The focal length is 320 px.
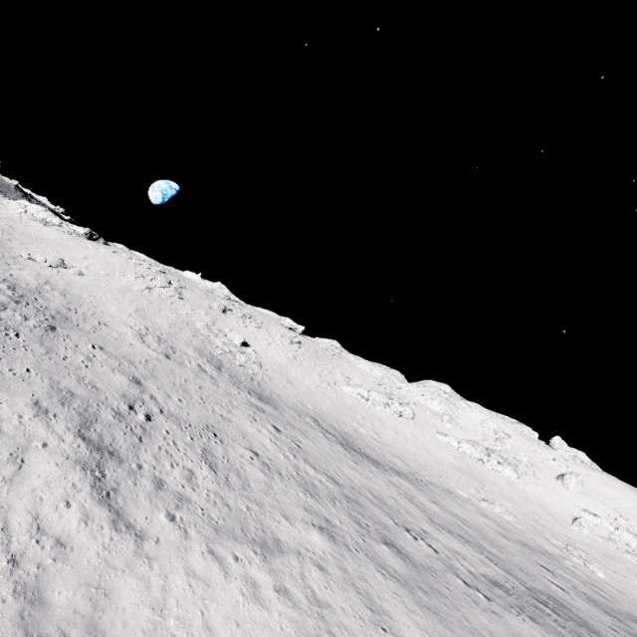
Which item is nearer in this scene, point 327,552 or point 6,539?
point 6,539

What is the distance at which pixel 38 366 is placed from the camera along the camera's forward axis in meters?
15.2

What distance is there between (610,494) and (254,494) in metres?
59.4

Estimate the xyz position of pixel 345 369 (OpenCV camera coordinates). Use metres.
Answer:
(4.93, 9.24, 57.41)

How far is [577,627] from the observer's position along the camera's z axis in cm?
1664

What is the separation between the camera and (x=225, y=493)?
1383 centimetres

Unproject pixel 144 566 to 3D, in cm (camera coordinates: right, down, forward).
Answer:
(-493, 705, 905)

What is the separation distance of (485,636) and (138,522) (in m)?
13.7

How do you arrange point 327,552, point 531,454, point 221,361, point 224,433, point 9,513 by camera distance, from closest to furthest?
point 9,513 → point 327,552 → point 224,433 → point 221,361 → point 531,454

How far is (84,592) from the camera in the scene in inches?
305

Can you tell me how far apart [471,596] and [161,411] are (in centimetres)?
1762

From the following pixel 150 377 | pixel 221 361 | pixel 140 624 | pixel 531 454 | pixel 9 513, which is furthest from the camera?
pixel 531 454

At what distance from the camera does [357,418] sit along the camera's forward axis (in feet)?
139

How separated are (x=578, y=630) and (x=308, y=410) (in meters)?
25.1

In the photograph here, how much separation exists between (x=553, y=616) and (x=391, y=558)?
9.95 meters

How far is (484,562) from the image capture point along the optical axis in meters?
19.2

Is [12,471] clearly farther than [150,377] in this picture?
No

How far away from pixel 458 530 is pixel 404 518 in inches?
245

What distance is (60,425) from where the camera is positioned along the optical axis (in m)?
12.5

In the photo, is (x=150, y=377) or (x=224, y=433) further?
(x=150, y=377)

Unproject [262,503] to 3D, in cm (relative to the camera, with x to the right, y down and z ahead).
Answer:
(-254, 834, 1439)

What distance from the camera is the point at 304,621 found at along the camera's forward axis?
966cm

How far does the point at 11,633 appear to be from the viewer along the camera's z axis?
251 inches
